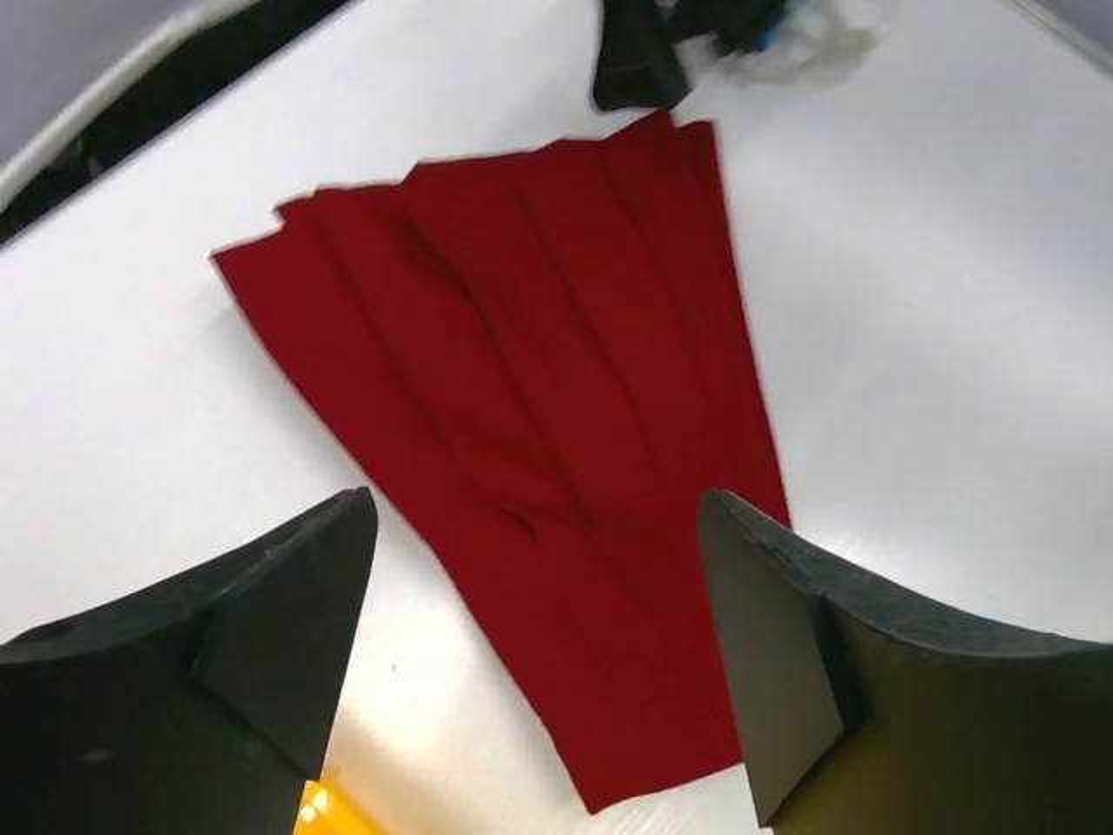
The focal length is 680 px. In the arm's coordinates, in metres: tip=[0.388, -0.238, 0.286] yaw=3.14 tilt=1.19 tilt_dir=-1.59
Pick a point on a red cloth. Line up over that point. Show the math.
Red cloth: at (493, 326)
Going straight down, the gripper lands at: (529, 586)
Offset right in the picture: about -0.024 m
Offset up in the picture: about 0.159 m
Picture right, in the arm's axes = (cos(yaw), sin(yaw)) = (cos(3.14), sin(3.14)) = (-1.000, 0.002)
Picture up, in the arm's axes = (-sin(yaw), cos(yaw)) = (-0.002, -1.000)
Move = offset right * picture right + offset up * picture up = -0.024 * (-1.000, 0.002) + 0.159 * (-0.002, -1.000) = (0.024, -0.159) m
New position = tip + move = (0.388, -0.238) + (0.024, -0.159) = (0.412, -0.397) m
Length of the move = sqrt(0.024^2 + (-0.159)^2) = 0.161 m
Lined up already (within 0.02 m)? 0.161 >= 0.02, so no
